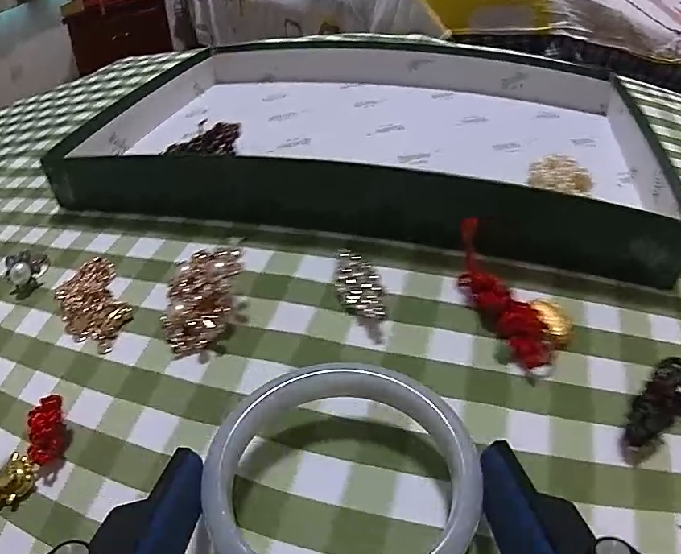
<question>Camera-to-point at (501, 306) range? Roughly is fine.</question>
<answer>166 mm</answer>
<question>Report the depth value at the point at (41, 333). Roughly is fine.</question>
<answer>182 mm</answer>
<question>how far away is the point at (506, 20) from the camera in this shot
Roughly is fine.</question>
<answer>578 mm</answer>
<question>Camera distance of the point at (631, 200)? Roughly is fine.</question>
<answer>232 mm</answer>
